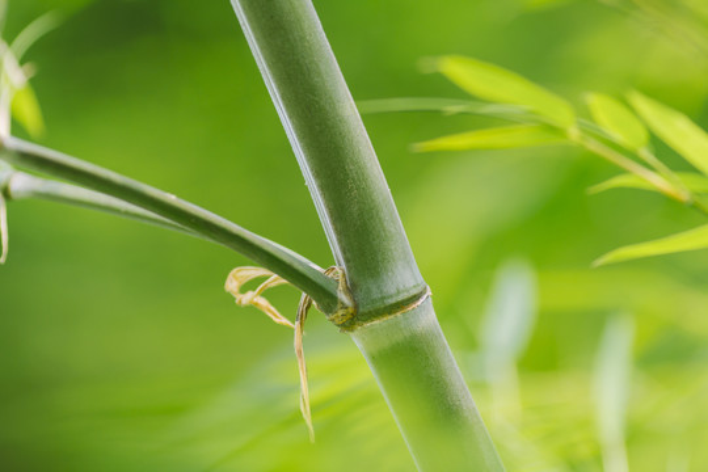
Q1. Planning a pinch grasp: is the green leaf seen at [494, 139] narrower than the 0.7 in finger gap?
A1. yes

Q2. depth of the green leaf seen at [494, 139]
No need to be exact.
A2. The depth of the green leaf seen at [494, 139] is 15 in.

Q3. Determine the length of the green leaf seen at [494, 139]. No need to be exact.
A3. In real life, the green leaf seen at [494, 139] is about 2 in long.

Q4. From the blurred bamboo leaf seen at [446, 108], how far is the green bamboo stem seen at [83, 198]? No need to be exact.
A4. The direct distance between the blurred bamboo leaf seen at [446, 108] and the green bamboo stem seen at [83, 198] works out to 5 in.

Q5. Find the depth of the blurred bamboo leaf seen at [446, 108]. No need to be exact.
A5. The blurred bamboo leaf seen at [446, 108] sits 14 in from the camera.

